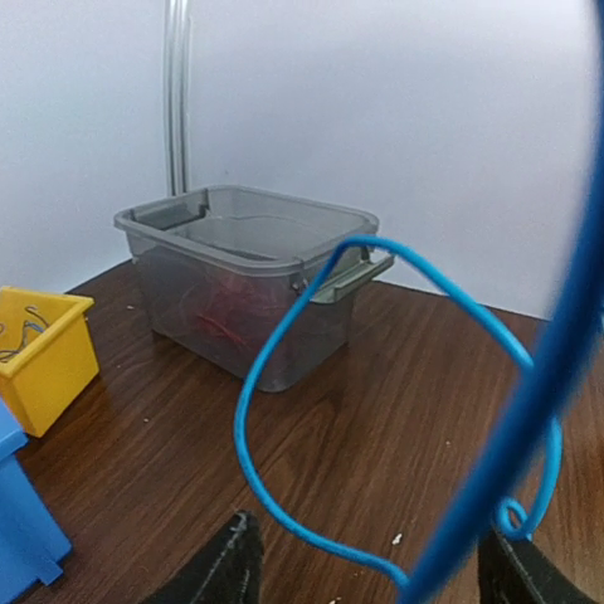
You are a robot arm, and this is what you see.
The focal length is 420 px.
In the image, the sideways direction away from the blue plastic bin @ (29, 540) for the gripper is right.
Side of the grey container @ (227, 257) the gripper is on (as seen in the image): right
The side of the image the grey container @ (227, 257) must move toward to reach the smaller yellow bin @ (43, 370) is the left.
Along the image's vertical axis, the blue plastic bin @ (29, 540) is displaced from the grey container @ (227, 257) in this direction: down.
